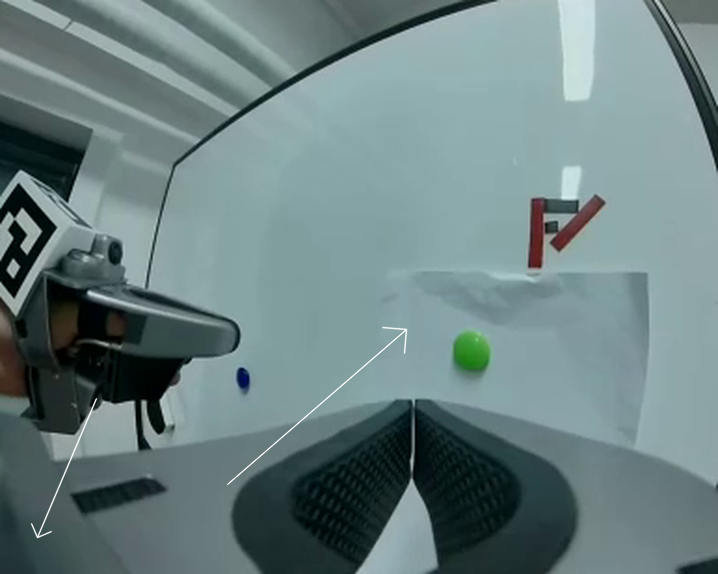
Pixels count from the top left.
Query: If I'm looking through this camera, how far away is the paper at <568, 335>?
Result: 16.9 cm
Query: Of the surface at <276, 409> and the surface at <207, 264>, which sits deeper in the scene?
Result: the surface at <207, 264>
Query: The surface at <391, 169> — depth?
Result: 28.2 cm
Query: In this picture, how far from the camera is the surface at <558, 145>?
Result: 18.0 cm
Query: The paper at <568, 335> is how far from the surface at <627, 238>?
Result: 8.6 cm
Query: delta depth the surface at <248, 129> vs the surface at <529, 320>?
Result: 33.4 cm
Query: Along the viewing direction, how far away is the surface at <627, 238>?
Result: 14.5 cm
